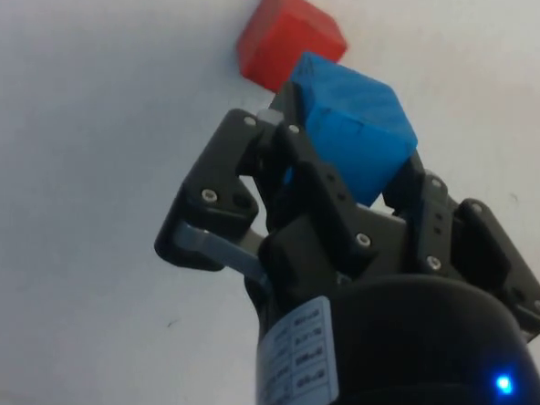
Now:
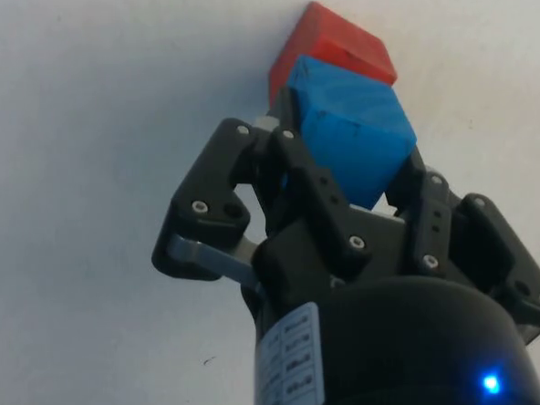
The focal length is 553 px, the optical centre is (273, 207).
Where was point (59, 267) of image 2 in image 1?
[35, 231]
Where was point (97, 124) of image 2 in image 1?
[77, 90]
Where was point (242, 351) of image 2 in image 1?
[206, 315]
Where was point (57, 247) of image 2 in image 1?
[34, 211]
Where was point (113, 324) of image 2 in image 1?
[84, 289]
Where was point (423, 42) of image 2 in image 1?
[369, 21]
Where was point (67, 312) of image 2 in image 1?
[40, 277]
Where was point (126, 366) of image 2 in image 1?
[95, 332]
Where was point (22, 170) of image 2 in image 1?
[4, 134]
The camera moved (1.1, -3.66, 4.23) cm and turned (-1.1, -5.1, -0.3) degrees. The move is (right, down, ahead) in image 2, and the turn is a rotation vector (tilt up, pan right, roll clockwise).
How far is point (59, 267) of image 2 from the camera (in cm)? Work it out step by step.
Match in image 1: (35, 231)
Lens distortion: small
Corrected for the turn = (35, 231) rotated by (1.1, 5.1, 0.3) degrees = (91, 219)
Disparity in y = 219 − 267 = -48 px
Pixels from centre = 219 − 207 = 12 px
Depth = (focal length × move down − pixels from centre × move ahead) / disparity = (553 × (-3.66) − 12 × 4.23) / (-48) = (-2023.98 − 50.76) / (-48) = -2074.74 / (-48) = 43.2 cm
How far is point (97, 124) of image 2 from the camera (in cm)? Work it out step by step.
Match in image 1: (77, 90)
Lens distortion: small
Corrected for the turn = (77, 90) rotated by (1.1, 5.1, 0.3) degrees = (131, 81)
Disparity in y = 81 − 124 = -43 px
Pixels from centre = 81 − 207 = -126 px
Depth = (focal length × move down − pixels from centre × move ahead) / disparity = (553 × (-3.66) − (-126) × 4.23) / (-43) = (-2023.98 − (-532.98)) / (-43) = -1491 / (-43) = 34.7 cm
